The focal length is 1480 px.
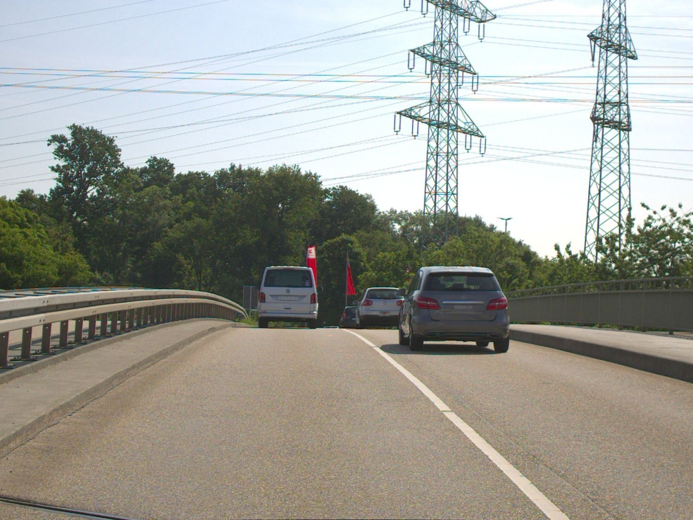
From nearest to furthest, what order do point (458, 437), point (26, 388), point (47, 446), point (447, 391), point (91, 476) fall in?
point (91, 476)
point (47, 446)
point (458, 437)
point (26, 388)
point (447, 391)

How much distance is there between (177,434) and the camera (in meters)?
11.8

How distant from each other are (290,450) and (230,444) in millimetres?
523

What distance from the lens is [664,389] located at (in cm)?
1743

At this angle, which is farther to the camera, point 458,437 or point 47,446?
point 458,437

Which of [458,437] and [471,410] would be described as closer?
[458,437]

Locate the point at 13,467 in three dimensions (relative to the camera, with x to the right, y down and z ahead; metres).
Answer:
(-2.18, 1.35, 9.71)

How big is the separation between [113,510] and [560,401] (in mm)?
8242

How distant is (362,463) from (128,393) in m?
5.41

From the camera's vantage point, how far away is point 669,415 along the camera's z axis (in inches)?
561

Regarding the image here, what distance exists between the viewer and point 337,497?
8.81 meters

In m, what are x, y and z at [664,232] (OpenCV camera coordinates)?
(14.69, -1.26, 68.64)

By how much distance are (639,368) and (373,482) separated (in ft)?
40.9

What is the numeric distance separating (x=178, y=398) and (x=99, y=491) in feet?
20.8

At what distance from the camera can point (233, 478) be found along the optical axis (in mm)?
9489

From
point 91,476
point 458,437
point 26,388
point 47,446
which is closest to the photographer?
point 91,476

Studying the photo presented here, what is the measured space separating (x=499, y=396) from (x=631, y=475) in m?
5.92

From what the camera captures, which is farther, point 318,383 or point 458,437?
point 318,383

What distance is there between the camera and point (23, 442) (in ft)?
35.0

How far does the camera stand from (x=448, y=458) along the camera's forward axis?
35.7 feet

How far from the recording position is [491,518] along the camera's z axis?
8.41 metres

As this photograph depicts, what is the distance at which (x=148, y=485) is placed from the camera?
30.2ft

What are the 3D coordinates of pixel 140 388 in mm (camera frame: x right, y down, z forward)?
(-2228, 1379, 16059)
